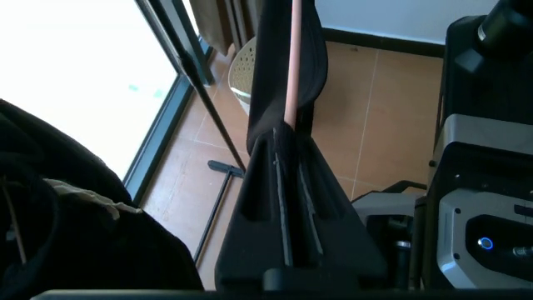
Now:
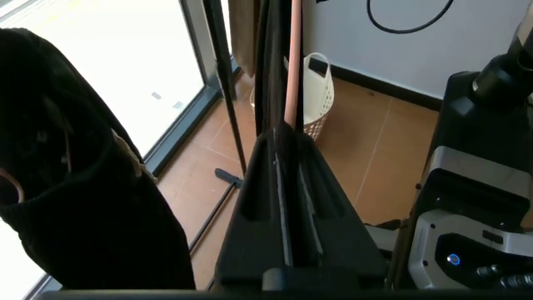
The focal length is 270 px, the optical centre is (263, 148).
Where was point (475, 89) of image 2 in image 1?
[483, 38]
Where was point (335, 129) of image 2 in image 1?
[324, 95]
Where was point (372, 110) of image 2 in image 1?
[359, 67]
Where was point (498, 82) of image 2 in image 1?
[509, 27]
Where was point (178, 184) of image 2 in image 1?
[173, 184]
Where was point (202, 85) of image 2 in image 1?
[176, 74]
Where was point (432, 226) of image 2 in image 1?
[457, 211]
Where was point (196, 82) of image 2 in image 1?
[168, 70]
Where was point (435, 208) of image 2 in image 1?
[457, 188]
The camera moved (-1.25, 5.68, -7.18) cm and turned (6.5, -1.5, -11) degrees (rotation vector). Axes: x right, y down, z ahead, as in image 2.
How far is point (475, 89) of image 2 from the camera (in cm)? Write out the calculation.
In image 1: (483, 38)
Lens distortion: small
With the camera's turn undone = (483, 38) rotated by (-6.5, 1.5, 11) degrees = (502, 114)
Shift in x = 502 - 475 = 27 px
Pixels from centre = 502 - 263 = 239 px
Depth = (focal length · move right - pixels from centre · move ahead) / shift = (270 · (-1.25) - 239 · (-7.18)) / 27 = (-337.5 - (-1716.02)) / 27 = 1378.52 / 27 = 51.1 cm
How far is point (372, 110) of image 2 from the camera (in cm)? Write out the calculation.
In image 1: (359, 67)
Lens distortion: small
With the camera's turn undone = (359, 67) rotated by (-6.5, 1.5, 11) degrees = (375, 119)
Shift in y = 119 - 110 = 9 px, too small to triangulate
Depth by eye ≈ 155.3 cm
